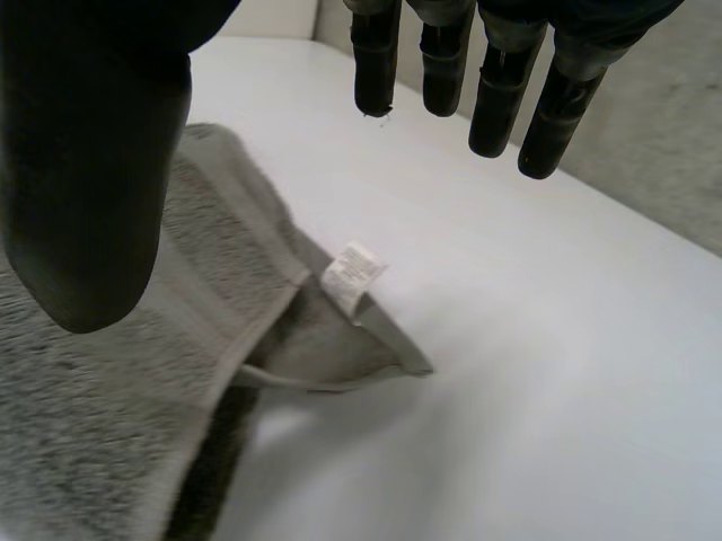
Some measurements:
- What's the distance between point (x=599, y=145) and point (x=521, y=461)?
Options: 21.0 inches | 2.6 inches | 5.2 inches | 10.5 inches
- 21.0 inches
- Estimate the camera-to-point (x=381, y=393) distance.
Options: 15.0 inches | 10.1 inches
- 10.1 inches
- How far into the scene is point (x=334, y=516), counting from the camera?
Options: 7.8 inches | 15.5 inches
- 7.8 inches
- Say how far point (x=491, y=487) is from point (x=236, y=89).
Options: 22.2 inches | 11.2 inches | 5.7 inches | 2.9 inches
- 22.2 inches
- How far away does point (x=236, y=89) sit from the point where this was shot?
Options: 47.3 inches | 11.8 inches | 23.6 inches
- 23.6 inches
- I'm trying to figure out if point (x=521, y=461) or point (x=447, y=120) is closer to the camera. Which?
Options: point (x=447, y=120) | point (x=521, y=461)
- point (x=521, y=461)
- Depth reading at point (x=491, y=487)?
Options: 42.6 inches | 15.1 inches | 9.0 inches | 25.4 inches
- 9.0 inches
